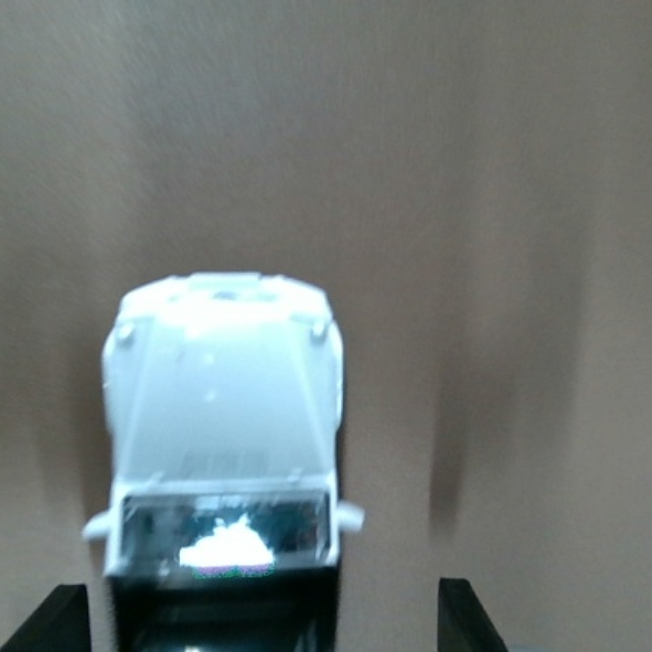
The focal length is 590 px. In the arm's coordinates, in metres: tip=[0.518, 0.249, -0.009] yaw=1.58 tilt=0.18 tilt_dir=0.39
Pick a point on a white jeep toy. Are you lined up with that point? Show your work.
White jeep toy: pixel (224, 412)
Spot straight below the gripper: (267, 595)
Error right in the image ≈ -0.007 m
Error up in the image ≈ 0.064 m
Image right, in the arm's axes = (cos(yaw), sin(yaw)) = (cos(1.58), sin(1.58)) = (-0.009, 1.000)
Image up, in the arm's axes = (-sin(yaw), cos(yaw)) = (-1.000, -0.009)
Move = error right × image right + error up × image up = -0.007 × (-0.009, 1.000) + 0.064 × (-1.000, -0.009) = (-0.064, -0.008) m
Target = tip + move = (0.518, 0.249) + (-0.064, -0.008) = (0.454, 0.241) m
Length of the move = √((-0.064)² + (-0.008)²) = 0.064 m
Lined up (within 0.02 m)? 0.064 ≥ 0.02, so no
